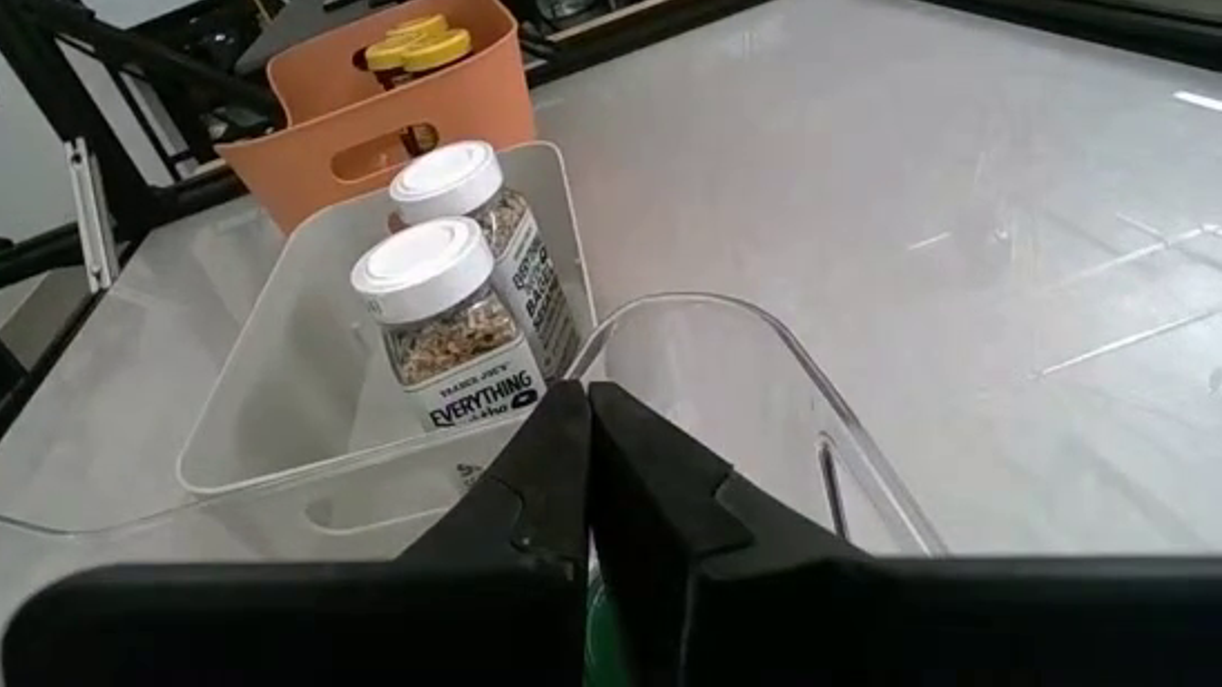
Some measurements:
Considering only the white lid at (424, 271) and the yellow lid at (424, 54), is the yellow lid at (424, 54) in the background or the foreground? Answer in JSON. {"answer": "the background"}
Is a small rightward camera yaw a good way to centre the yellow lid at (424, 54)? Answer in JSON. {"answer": "no"}
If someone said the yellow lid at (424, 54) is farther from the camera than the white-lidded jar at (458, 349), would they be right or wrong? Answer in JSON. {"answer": "right"}
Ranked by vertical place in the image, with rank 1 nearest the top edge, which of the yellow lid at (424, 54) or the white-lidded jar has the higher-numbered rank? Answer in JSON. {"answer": "the white-lidded jar"}
